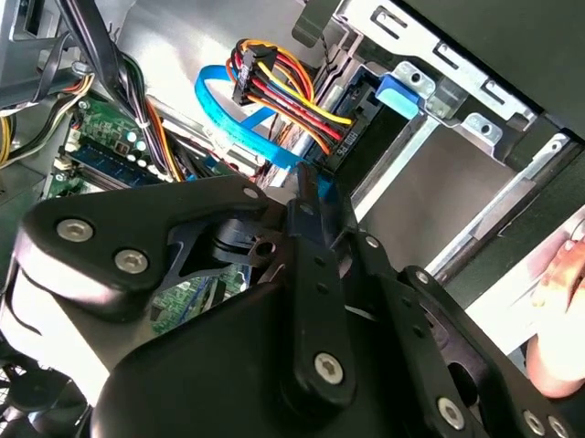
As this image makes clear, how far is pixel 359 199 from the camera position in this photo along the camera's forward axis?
0.16 metres

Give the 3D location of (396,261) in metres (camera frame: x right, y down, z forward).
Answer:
(0.069, 0.030, 0.237)

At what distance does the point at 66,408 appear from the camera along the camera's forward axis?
1.013 ft

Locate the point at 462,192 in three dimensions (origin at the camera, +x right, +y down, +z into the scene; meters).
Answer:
(0.096, -0.013, 0.202)

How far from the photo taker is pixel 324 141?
148 millimetres

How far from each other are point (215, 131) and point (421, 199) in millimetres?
148

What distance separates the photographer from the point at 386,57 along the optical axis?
0.14 meters

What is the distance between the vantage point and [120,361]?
62 mm

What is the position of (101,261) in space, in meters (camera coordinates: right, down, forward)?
(-0.036, 0.009, 0.068)

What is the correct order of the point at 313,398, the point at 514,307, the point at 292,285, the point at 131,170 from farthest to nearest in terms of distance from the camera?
the point at 514,307
the point at 131,170
the point at 292,285
the point at 313,398

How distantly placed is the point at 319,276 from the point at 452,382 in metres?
0.04

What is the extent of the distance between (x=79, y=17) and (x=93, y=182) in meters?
0.18

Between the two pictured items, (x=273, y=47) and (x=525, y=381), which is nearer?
(x=525, y=381)

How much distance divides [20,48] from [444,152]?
257 millimetres

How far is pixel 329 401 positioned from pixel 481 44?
0.12 m

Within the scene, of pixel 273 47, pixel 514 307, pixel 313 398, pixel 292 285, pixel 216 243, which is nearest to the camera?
pixel 313 398

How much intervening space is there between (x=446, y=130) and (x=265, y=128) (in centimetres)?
12.9

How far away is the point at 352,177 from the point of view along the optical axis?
0.16m

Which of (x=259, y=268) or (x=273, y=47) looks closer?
(x=259, y=268)

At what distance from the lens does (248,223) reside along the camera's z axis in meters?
0.11

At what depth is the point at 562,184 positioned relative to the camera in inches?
5.36

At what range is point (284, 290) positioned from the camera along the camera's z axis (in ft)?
0.29

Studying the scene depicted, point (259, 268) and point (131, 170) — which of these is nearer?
point (259, 268)
